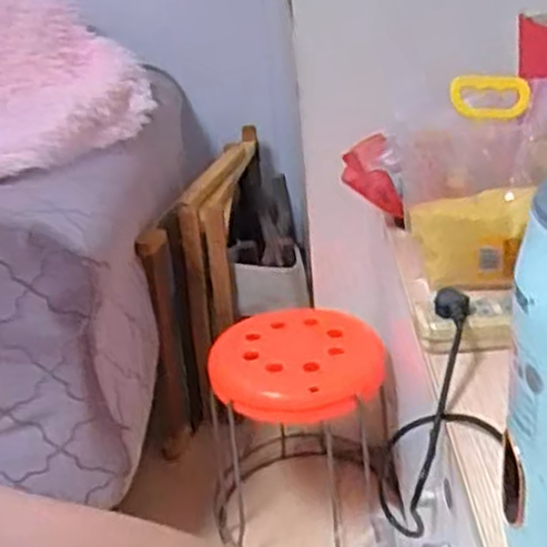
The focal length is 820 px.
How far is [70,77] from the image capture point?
1609mm

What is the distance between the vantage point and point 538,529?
0.53 m

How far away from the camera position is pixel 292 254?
141.6cm

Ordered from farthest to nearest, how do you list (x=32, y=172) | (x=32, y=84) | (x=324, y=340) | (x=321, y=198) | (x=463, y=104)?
1. (x=32, y=84)
2. (x=321, y=198)
3. (x=324, y=340)
4. (x=32, y=172)
5. (x=463, y=104)

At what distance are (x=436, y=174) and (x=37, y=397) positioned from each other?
54.0 centimetres

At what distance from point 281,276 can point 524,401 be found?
2.978ft

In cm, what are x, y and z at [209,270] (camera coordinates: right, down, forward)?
(-11.2, -0.8, 141.3)

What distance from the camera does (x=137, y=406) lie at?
1101 millimetres

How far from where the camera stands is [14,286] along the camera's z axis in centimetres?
95.1

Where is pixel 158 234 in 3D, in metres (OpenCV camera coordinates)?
(-0.187, -0.065, 1.314)

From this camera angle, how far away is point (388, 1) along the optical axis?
59.60 inches

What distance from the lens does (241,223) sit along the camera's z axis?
197.4cm

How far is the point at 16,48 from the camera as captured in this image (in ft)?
5.21

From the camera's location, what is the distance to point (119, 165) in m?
1.20

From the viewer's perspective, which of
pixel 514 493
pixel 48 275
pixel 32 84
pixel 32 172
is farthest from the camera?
pixel 32 84

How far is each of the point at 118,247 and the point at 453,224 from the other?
0.44 meters

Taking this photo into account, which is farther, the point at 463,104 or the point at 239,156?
the point at 239,156

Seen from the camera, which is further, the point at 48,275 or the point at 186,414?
the point at 186,414

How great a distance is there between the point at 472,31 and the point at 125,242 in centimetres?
83.2

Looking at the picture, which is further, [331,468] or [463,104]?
[331,468]

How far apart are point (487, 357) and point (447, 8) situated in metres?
0.93

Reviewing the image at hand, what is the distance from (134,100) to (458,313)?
0.81m

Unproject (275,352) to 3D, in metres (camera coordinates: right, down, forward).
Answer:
(0.002, 0.106, 1.158)
